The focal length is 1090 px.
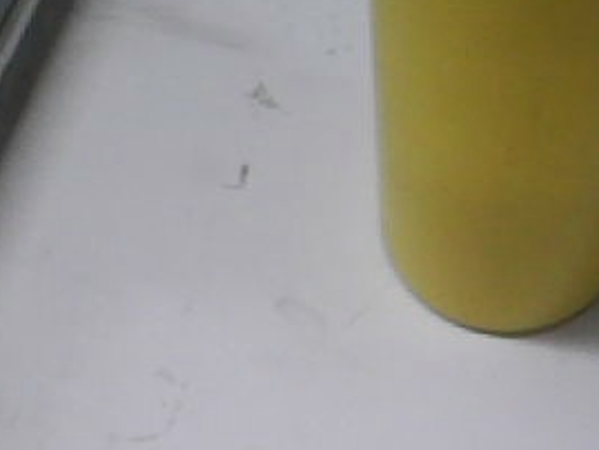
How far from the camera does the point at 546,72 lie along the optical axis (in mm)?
175

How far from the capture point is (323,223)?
0.28 meters

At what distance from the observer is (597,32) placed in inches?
6.53

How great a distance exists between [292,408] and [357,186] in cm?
6.4

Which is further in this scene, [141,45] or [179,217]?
[141,45]

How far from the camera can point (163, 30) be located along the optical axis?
321 mm

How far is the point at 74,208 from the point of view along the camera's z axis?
293 mm

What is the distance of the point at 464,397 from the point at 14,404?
107mm

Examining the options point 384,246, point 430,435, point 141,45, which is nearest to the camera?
point 430,435

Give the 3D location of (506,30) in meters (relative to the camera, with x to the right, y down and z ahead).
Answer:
(0.032, -0.030, 0.168)

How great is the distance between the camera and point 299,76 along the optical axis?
30.9 centimetres

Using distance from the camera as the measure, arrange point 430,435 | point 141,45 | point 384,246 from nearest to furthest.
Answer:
point 430,435 < point 384,246 < point 141,45

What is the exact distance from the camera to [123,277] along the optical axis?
282 millimetres

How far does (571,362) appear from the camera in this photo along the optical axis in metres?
0.26

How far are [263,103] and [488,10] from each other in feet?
0.47

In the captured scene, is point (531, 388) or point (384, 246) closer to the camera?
point (531, 388)

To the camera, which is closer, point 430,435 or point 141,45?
point 430,435

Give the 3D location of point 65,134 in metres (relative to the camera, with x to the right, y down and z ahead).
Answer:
(-0.062, -0.024, 0.305)

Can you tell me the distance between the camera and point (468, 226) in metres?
0.23

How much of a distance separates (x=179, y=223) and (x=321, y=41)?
69 millimetres

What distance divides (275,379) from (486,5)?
0.13 m

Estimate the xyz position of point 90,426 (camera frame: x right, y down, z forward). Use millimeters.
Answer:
(-49, 48, 262)

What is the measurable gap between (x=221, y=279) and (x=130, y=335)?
0.03m
